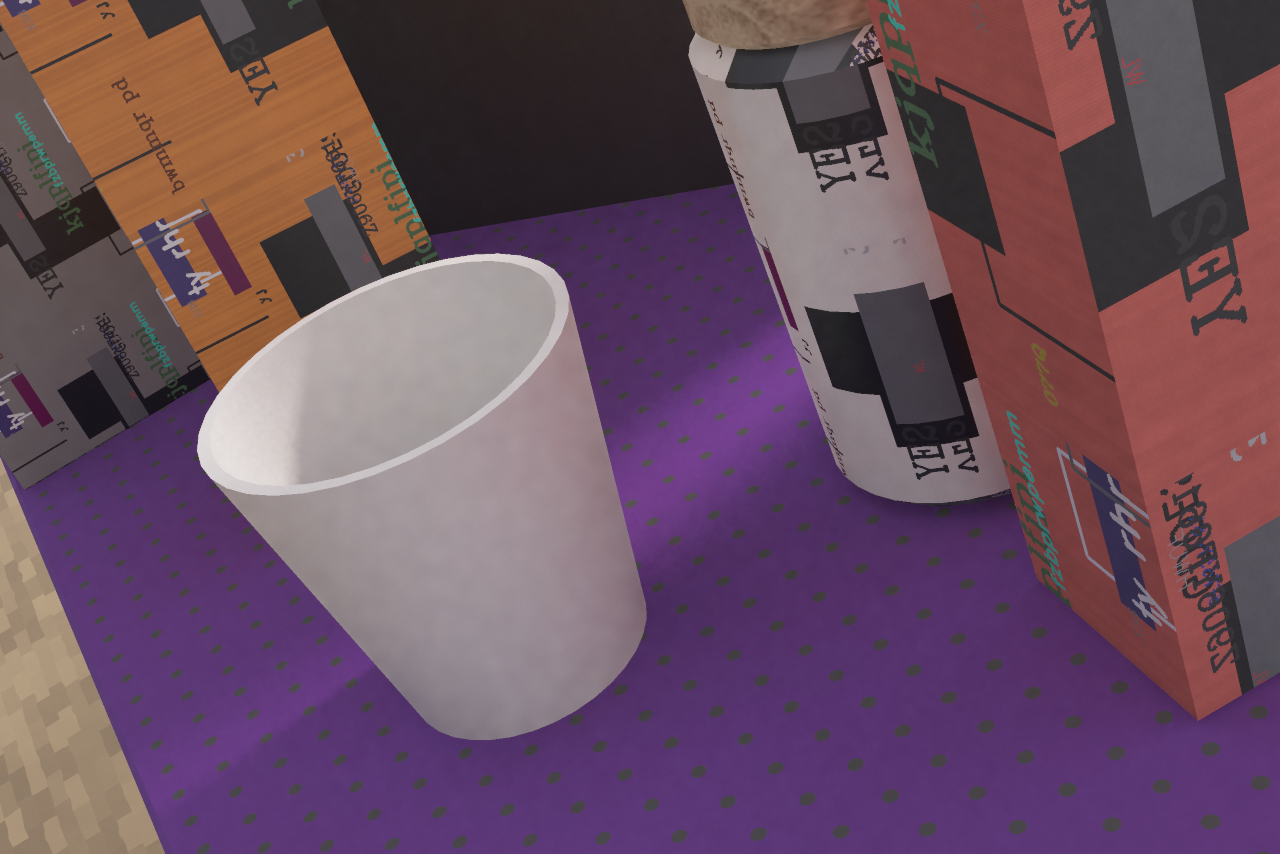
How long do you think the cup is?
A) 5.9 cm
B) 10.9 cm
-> B
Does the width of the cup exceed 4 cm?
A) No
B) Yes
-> B
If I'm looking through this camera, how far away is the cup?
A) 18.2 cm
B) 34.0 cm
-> B
